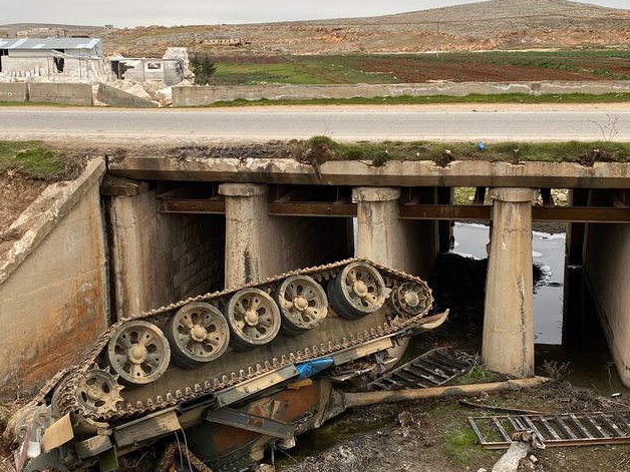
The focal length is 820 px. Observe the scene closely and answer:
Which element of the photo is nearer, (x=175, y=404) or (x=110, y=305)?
(x=175, y=404)

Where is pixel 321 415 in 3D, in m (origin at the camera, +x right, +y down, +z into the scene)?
(0.12, 3.20, 14.68)

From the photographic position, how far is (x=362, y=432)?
596 inches

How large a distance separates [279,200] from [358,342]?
555 centimetres

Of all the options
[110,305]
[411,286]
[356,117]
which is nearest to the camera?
[411,286]

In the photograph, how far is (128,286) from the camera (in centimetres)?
1852

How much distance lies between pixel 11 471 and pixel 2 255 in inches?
238

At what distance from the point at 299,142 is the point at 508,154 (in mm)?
4369

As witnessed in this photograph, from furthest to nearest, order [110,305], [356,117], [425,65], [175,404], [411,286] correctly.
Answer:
[425,65] → [356,117] → [110,305] → [411,286] → [175,404]

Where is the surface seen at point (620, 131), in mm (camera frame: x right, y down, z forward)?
(6758, -2308, 18334)

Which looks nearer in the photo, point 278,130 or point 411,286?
point 411,286

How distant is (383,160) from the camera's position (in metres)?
16.9

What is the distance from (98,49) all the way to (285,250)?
3686cm

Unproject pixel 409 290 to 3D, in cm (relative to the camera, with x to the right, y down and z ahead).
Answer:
(175, 100, 1521)

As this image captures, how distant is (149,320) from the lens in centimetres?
1255

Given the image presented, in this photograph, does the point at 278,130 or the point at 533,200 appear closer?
the point at 533,200

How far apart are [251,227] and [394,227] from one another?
3147 millimetres

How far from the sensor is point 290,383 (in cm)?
1345

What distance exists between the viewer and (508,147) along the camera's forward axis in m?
16.7

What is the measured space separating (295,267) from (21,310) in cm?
785

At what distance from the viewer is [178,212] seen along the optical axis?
1936 cm

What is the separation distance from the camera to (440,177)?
16775mm

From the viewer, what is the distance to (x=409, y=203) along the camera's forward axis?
18501mm
